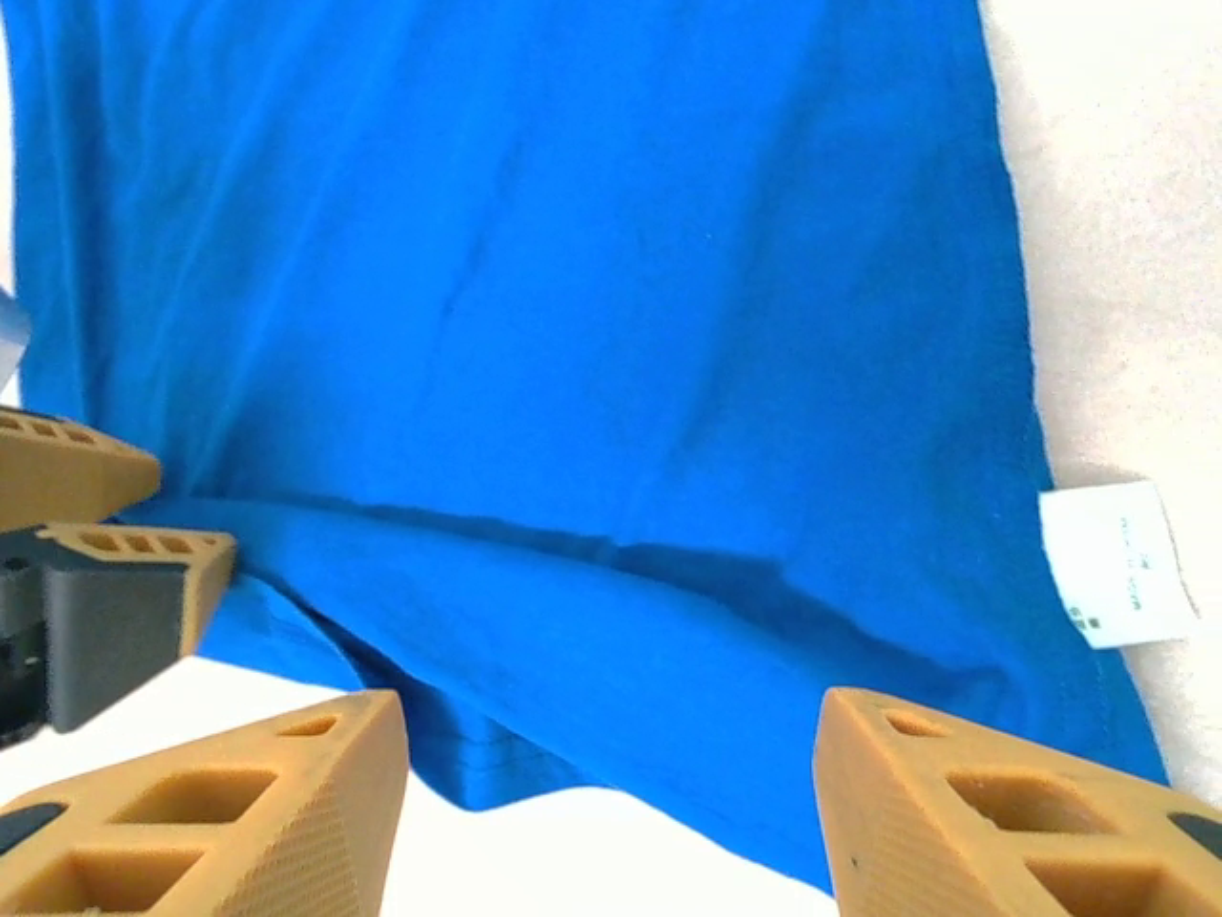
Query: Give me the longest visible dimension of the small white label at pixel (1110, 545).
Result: 1.3 inches
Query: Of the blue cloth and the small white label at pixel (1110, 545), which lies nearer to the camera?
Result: the small white label
